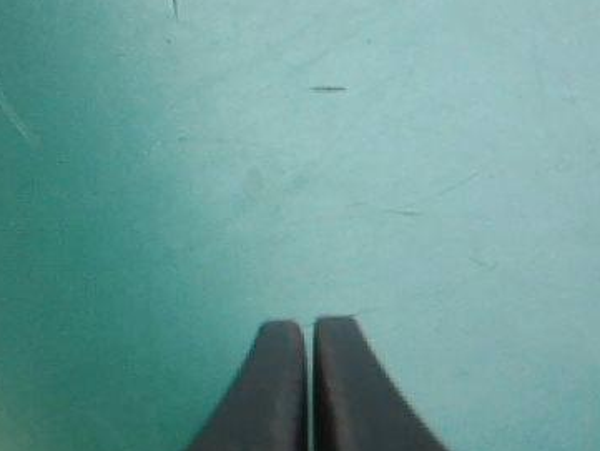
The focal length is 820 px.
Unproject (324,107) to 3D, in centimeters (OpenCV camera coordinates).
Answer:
(0.7, -3.3, 22.5)

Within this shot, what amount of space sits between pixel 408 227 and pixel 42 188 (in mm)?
97

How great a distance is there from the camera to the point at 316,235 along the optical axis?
21.7 cm

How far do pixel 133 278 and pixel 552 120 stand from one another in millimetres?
121

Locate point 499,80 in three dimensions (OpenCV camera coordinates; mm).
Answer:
(56, -41, 228)

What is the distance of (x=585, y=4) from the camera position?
0.23 meters

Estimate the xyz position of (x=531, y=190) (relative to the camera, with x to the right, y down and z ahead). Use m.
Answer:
(0.062, -0.010, 0.222)

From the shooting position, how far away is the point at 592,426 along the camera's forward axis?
8.25 inches

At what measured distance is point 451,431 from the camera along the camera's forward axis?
20.8 centimetres

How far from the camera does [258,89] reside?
0.738 feet

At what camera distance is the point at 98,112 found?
222 millimetres

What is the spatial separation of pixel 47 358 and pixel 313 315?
2.64 inches

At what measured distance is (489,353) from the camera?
21.3cm

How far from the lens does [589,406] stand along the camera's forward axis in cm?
21.1

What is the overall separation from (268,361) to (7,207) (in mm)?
136

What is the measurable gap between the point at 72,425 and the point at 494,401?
0.10 m

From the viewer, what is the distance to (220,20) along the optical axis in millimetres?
229

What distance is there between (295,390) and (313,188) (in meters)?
0.13
